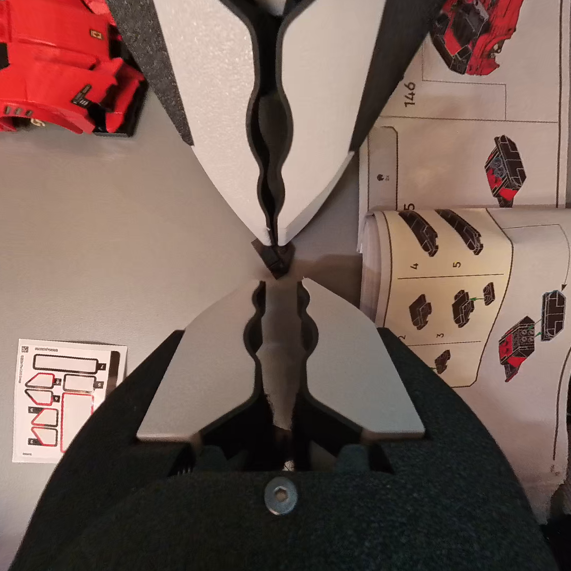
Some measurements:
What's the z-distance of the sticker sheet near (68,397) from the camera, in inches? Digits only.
5.6
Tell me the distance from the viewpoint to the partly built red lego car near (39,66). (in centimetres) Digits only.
11.7
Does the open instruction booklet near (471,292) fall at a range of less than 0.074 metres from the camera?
no
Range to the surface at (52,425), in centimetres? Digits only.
14.2
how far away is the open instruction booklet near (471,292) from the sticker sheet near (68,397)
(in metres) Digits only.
0.215
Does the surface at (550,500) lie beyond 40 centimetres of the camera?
no
